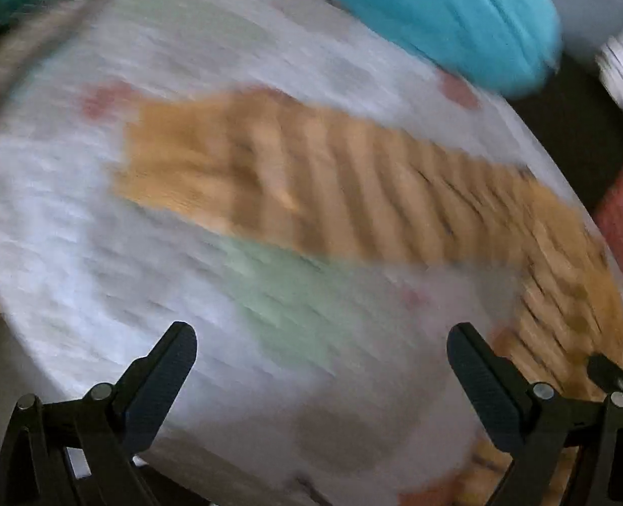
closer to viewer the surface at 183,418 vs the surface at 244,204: surface at 183,418
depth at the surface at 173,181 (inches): 7.0
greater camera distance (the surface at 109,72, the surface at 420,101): surface at 420,101
